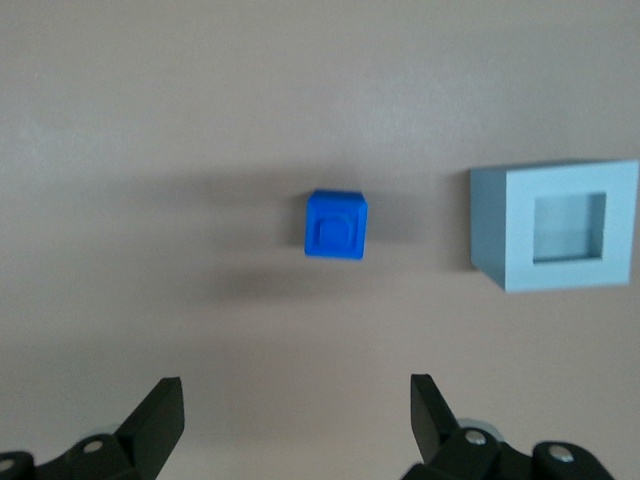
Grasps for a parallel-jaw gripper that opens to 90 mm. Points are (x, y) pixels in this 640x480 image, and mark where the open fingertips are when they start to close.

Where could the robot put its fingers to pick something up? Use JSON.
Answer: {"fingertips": [[295, 222], [377, 226]]}

